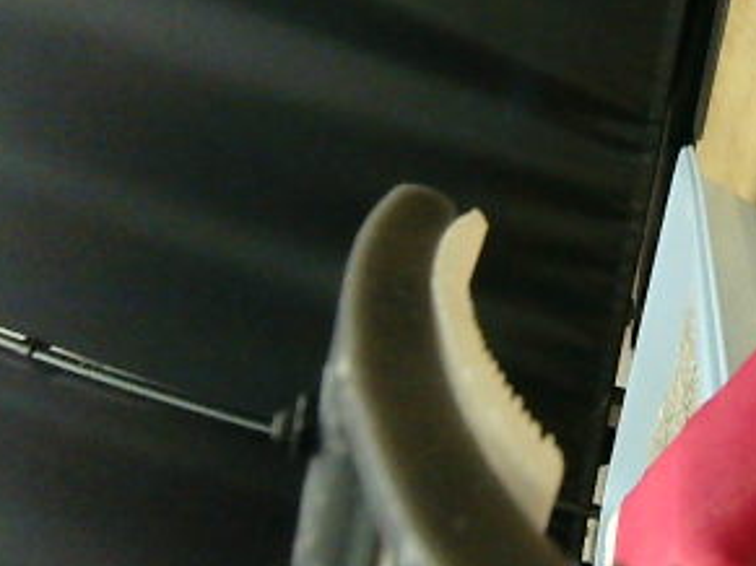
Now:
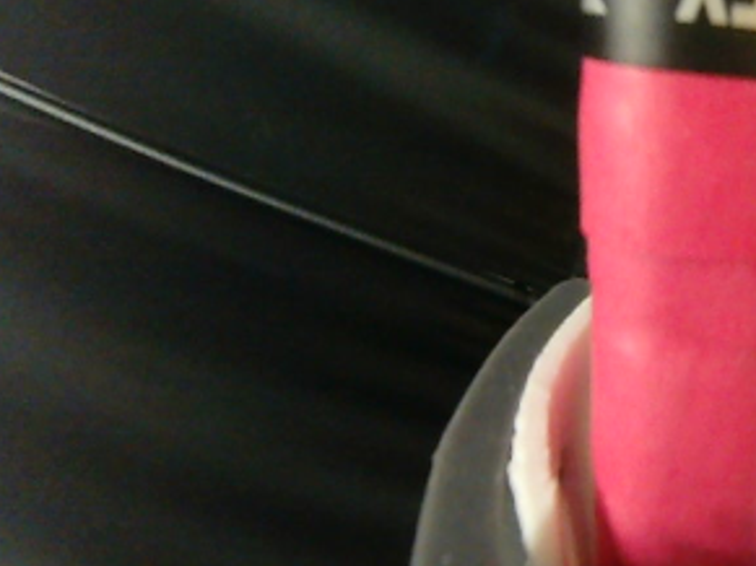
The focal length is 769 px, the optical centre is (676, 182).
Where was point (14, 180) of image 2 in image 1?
[101, 338]
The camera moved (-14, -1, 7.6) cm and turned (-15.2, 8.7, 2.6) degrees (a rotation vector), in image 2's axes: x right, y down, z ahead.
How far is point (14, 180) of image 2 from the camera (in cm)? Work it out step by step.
Match in image 1: (101, 338)
Lens distortion: too large to triangulate
Depth by eye ≈ 53.4 cm
